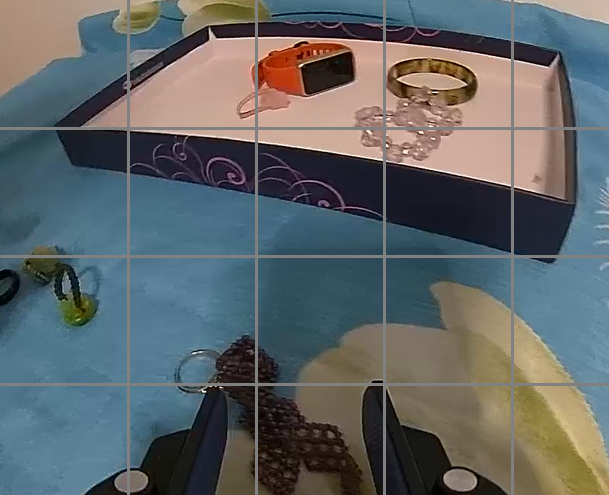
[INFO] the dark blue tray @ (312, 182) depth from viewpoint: 19 cm.
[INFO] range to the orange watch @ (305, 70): 28 cm.
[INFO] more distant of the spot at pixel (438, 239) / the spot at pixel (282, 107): The spot at pixel (282, 107).
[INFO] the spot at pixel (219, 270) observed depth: 18 cm.
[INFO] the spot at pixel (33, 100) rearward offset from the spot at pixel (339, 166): 22 cm.
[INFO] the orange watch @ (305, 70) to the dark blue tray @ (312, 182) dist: 12 cm.
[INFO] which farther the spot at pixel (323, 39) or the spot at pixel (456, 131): The spot at pixel (323, 39).
